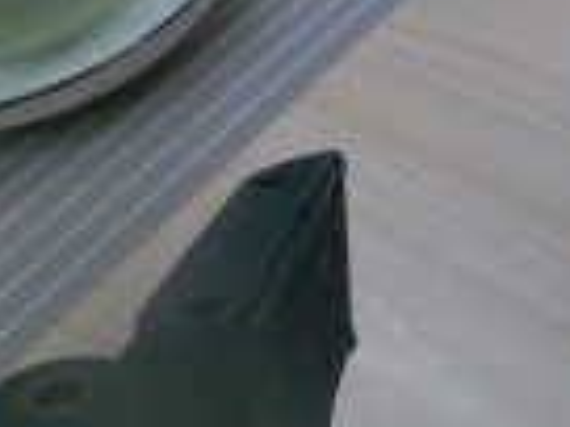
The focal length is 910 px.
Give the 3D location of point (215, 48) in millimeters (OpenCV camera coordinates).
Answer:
(-25, -65, 372)

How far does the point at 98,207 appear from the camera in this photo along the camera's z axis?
0.333 m

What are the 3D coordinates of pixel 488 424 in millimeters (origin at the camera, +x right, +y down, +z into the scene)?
(54, 56, 239)

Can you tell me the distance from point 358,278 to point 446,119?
69 millimetres

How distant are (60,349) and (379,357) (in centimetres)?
9.9

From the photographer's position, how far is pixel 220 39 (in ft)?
1.224

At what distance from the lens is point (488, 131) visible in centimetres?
30.2

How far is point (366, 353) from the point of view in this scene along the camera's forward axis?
0.265 meters

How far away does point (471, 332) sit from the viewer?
257mm

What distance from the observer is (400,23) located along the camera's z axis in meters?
0.351

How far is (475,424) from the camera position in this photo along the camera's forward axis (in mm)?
240

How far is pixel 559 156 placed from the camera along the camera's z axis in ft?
0.940

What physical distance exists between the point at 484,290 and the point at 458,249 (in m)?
0.018

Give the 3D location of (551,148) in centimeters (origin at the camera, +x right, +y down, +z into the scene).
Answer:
(8.7, -2.1, 29.0)

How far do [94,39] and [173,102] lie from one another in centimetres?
4.9

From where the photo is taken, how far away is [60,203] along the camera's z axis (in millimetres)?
340
